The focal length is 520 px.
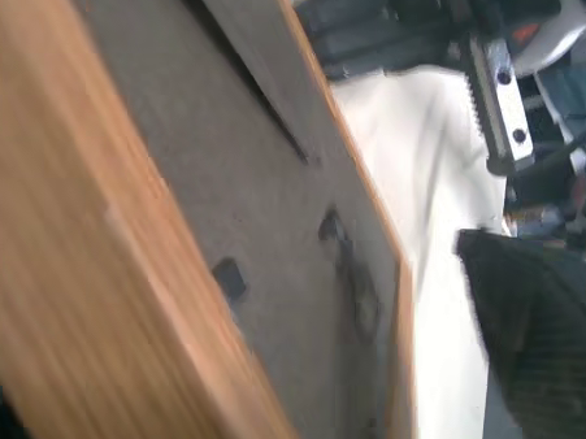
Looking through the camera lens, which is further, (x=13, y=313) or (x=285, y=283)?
(x=285, y=283)

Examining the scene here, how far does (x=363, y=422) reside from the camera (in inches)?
3.58

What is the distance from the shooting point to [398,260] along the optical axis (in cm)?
17.6

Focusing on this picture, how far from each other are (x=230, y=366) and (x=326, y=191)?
0.070 meters

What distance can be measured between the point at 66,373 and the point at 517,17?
154 millimetres

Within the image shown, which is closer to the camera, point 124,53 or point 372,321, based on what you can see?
point 124,53

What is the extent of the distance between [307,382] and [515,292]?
3.4 cm

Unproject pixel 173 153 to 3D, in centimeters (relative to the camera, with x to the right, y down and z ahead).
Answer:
(-1.5, -0.8, 6.1)

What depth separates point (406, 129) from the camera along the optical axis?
264 mm

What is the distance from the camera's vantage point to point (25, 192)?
41 mm

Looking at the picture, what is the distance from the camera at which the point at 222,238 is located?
0.216 feet

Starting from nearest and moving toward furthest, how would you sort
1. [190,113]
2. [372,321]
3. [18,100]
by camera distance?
1. [18,100]
2. [190,113]
3. [372,321]

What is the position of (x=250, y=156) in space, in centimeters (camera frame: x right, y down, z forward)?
(-0.7, -1.0, 8.1)

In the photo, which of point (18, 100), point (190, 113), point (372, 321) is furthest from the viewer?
point (372, 321)

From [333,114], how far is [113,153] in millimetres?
110

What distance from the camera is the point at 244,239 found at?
0.071m

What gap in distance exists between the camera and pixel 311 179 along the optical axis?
10.8 centimetres

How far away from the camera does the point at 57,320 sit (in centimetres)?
4.4

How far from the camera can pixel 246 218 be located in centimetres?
7.3

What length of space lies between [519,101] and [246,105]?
0.370 feet

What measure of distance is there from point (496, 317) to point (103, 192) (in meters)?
0.069

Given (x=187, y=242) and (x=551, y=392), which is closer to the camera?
(x=187, y=242)

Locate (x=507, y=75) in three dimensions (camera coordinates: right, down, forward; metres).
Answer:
(0.067, -0.045, 0.163)
